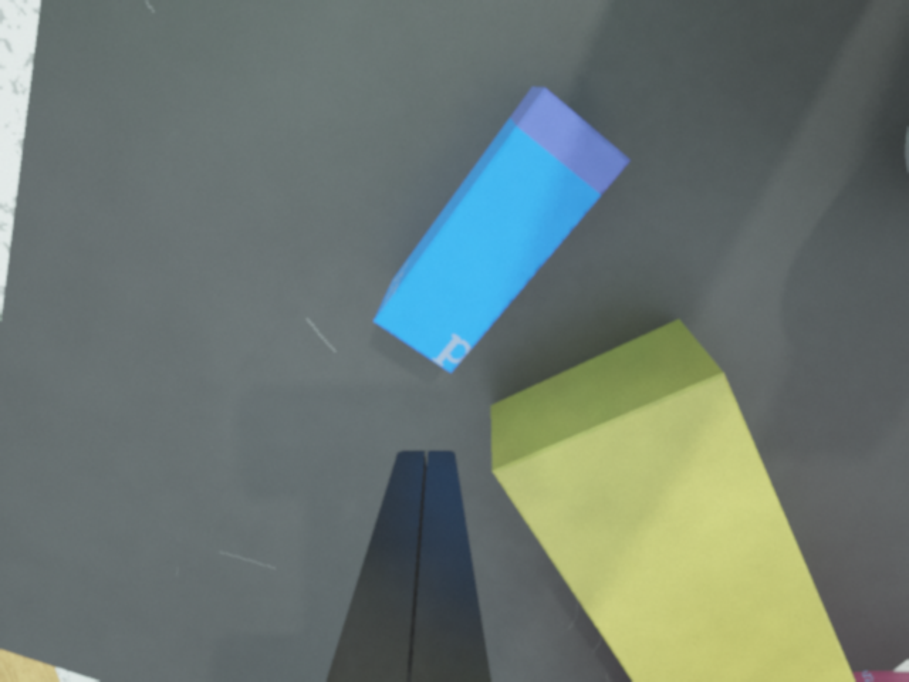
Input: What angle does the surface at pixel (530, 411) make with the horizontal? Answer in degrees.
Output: Approximately 90 degrees
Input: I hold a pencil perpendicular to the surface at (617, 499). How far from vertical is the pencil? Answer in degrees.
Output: Approximately 0 degrees
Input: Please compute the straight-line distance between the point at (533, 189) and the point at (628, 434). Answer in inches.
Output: Approximately 2.8 inches
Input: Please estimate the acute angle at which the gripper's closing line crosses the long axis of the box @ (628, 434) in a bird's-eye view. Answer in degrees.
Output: Approximately 61 degrees
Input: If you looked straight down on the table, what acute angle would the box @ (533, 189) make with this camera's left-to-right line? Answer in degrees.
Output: Approximately 54 degrees
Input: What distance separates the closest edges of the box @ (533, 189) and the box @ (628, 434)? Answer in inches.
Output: Approximately 1.3 inches
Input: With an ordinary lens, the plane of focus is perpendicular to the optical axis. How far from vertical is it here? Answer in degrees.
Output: Approximately 65 degrees
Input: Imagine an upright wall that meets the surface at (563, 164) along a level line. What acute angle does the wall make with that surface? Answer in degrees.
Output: Approximately 90 degrees
